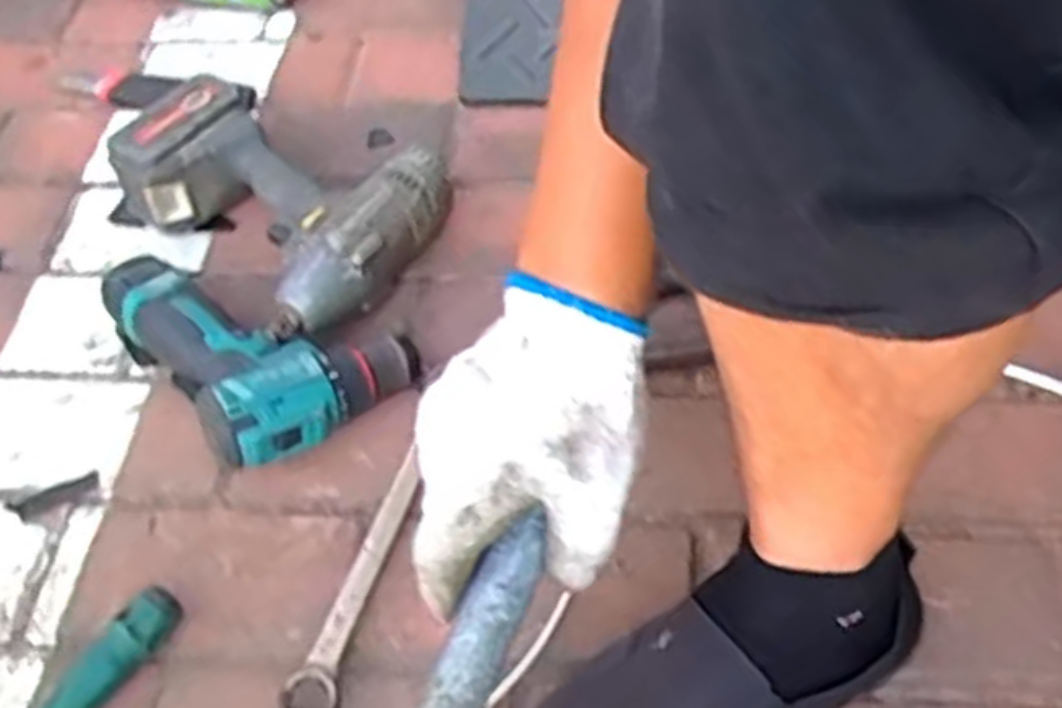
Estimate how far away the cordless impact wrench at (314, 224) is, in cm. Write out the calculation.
Edge pixels: (167, 90), (400, 280)
Physical size across the line of sight ≈ 22.3 cm
Apparent size = √((400 - 167)² + (280 - 90)²) = 301 px
Focal length ≈ 1070 px
Depth = focal length · physical size / apparent size = 1070 · 22.3 / 301 = 79.3 cm
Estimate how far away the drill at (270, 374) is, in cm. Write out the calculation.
Edge pixels: (101, 287), (421, 384)
Physical size across the line of sight ≈ 22.7 cm
Apparent size = √((421 - 101)² + (384 - 287)²) = 334 px
Depth = focal length · physical size / apparent size = 1070 · 22.7 / 334 = 72.7 cm
